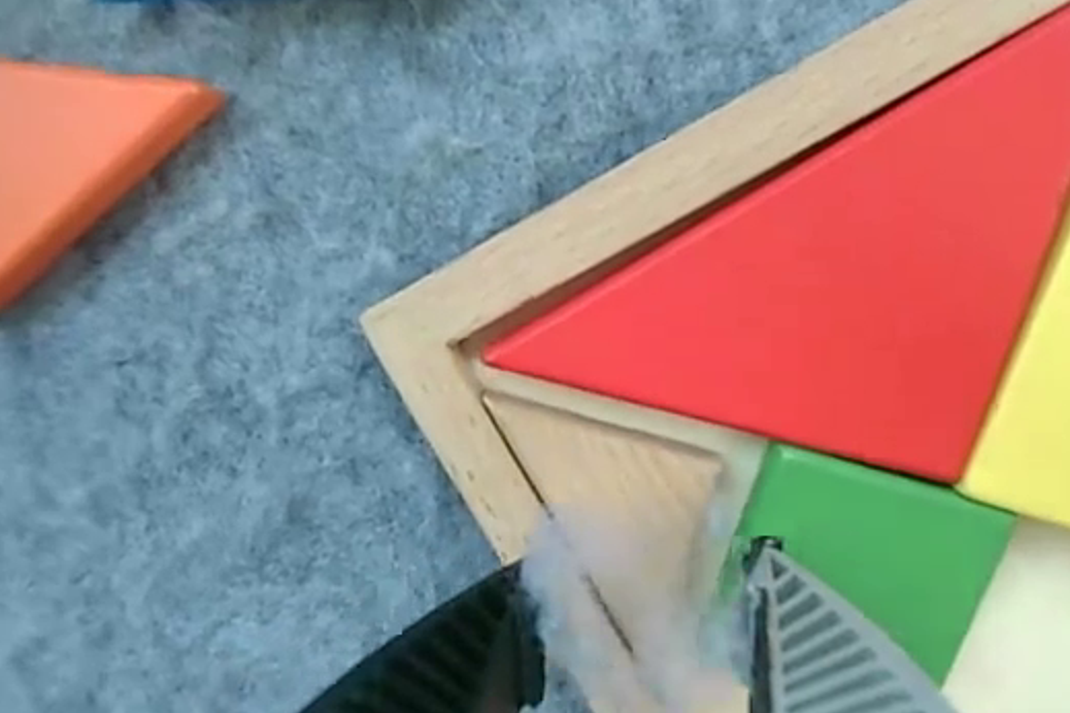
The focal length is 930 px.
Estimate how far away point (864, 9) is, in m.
0.12
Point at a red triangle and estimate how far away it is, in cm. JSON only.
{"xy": [827, 293], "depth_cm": 12.2}
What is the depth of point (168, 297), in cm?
13.6
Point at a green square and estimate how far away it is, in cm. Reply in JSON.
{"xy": [879, 563], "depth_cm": 13.0}
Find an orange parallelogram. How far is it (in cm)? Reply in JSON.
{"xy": [54, 159], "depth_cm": 12.3}
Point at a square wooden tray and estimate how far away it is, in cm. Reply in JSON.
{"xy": [438, 355], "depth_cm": 12.7}
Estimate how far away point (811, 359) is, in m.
0.12
